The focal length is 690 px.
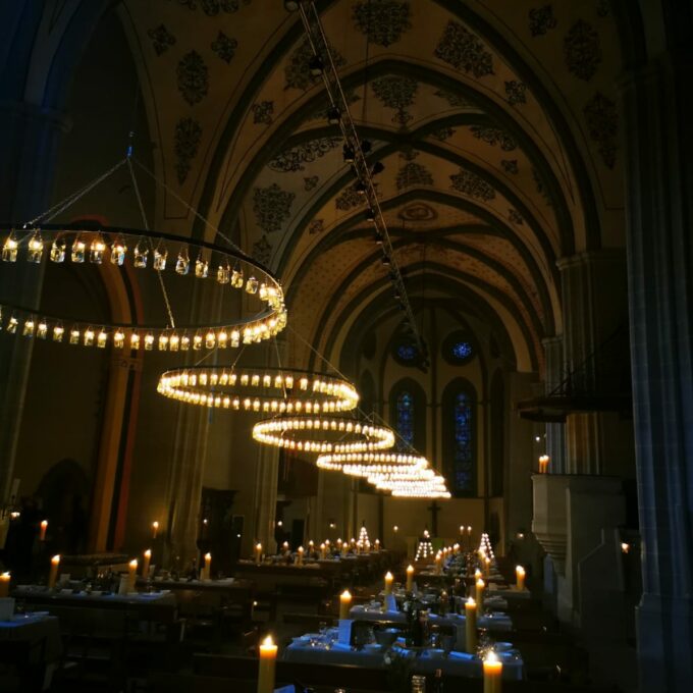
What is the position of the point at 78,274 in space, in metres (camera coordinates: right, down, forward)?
(-5.58, -1.50, 14.30)

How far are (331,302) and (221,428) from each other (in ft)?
26.8

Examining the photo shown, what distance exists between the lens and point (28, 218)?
795 centimetres

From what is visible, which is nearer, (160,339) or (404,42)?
(160,339)

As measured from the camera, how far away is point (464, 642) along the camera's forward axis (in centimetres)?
563

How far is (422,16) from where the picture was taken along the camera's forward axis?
1356cm

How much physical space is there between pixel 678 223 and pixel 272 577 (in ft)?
34.9

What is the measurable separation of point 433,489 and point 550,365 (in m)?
5.55

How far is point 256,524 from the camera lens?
18047 millimetres

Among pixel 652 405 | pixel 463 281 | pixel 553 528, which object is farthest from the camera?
pixel 463 281

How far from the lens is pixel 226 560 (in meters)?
16.8

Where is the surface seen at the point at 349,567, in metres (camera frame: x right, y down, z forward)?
(0.06, 5.56, 17.30)

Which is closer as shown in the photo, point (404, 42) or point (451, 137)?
point (404, 42)

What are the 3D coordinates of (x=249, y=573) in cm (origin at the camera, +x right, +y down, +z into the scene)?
(-204, 475, 1437)

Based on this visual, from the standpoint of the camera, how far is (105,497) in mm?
13320

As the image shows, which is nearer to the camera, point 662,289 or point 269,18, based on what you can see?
point 662,289

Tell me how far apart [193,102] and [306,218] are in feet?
18.1

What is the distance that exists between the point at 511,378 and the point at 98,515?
17576 mm

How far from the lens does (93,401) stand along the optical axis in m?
14.7

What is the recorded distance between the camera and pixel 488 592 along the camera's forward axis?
36.1 ft

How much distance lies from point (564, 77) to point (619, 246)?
3.25 metres

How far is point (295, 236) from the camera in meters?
18.4

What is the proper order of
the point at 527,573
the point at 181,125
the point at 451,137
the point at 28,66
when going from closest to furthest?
the point at 28,66 < the point at 181,125 < the point at 451,137 < the point at 527,573
